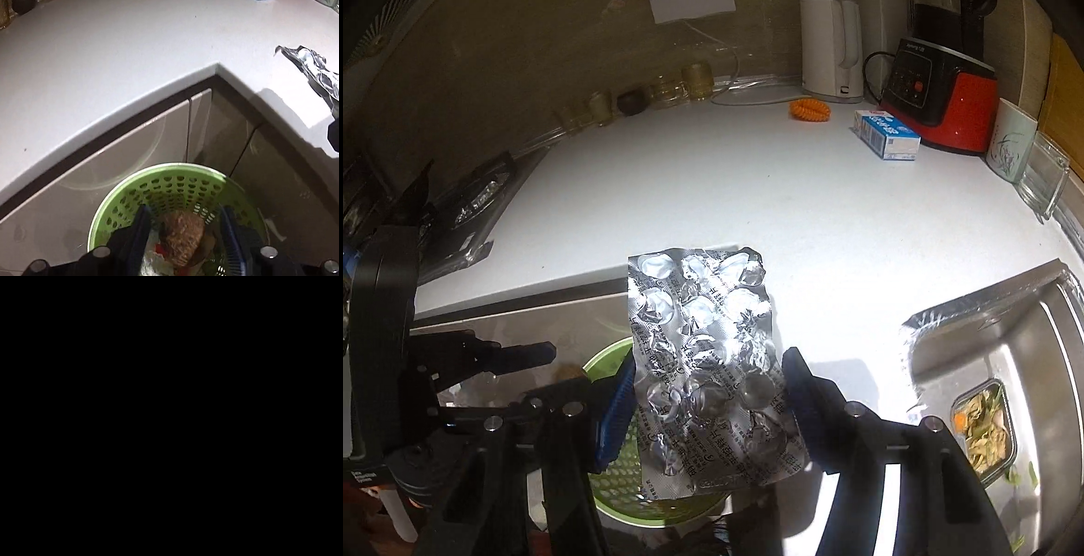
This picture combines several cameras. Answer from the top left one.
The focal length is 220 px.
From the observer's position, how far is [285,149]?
21.6 cm

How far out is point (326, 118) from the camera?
18.8cm

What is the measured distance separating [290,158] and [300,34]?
0.223 metres

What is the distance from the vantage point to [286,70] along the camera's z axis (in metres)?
0.227

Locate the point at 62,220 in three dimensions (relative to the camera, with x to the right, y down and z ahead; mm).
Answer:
(-169, 123, 288)

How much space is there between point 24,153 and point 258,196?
0.331 metres

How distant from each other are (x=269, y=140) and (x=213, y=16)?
0.693 feet

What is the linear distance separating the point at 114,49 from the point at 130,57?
0.101 ft

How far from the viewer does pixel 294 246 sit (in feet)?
0.885

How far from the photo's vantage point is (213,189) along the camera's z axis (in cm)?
35.1

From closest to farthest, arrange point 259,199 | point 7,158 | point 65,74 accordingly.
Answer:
point 7,158 → point 65,74 → point 259,199

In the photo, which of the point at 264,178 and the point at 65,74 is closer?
the point at 65,74

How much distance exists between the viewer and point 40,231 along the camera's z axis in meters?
0.267

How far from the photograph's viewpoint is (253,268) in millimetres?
65

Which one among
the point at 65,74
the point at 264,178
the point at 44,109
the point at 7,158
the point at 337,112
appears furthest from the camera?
the point at 264,178

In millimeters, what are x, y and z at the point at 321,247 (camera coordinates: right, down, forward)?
(205, 144, 211)

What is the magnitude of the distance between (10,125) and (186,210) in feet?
1.319

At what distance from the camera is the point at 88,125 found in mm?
192

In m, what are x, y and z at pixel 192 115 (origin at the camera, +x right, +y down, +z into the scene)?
(0.032, -0.033, 0.306)

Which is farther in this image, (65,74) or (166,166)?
(166,166)

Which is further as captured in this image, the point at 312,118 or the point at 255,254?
the point at 312,118

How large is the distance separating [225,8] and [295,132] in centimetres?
26.6

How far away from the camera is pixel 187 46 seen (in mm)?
251
